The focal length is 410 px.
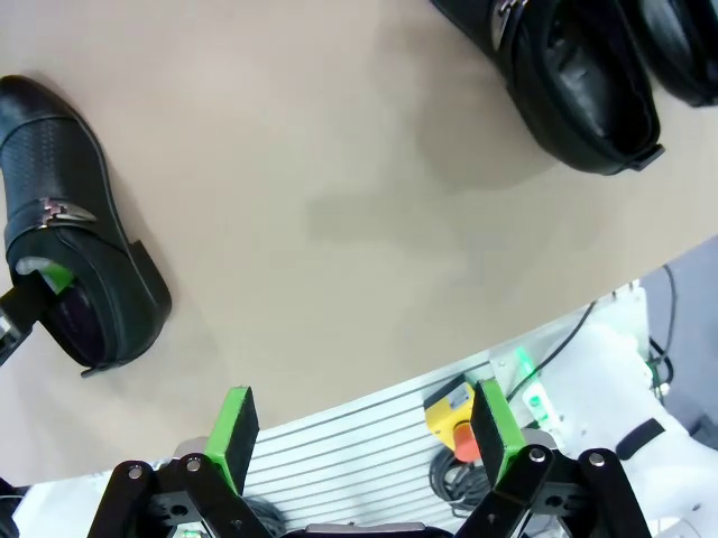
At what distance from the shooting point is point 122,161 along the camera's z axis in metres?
0.280

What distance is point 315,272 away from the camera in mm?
319

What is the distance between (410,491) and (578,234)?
527 millimetres

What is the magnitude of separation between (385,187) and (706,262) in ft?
5.377

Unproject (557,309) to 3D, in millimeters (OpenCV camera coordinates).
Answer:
(177, 29, 333)

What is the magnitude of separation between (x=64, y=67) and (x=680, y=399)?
91.06 inches

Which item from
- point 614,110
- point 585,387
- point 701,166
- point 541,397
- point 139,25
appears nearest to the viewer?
point 614,110

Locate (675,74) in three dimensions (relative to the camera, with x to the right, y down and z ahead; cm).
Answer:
(21.4, -13.7, 18.8)

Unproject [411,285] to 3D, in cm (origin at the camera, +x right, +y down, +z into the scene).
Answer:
(4.2, 0.6, 32.3)

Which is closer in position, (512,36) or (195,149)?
(512,36)

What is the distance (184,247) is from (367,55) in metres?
0.204

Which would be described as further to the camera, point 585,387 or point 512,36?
point 585,387

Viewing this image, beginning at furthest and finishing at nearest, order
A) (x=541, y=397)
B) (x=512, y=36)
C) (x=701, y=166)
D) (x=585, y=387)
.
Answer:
(x=541, y=397), (x=585, y=387), (x=701, y=166), (x=512, y=36)

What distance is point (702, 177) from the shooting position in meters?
0.278

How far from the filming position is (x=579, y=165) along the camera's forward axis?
22.6 cm

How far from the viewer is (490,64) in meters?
0.253

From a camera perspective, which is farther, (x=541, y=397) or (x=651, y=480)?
(x=541, y=397)

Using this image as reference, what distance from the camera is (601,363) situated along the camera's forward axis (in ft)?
1.407

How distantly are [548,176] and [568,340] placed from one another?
0.272 metres

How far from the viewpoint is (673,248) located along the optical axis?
1.008 feet

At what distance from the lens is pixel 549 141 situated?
239mm

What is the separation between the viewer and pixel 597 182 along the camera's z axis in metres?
0.286

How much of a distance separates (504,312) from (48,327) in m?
0.372
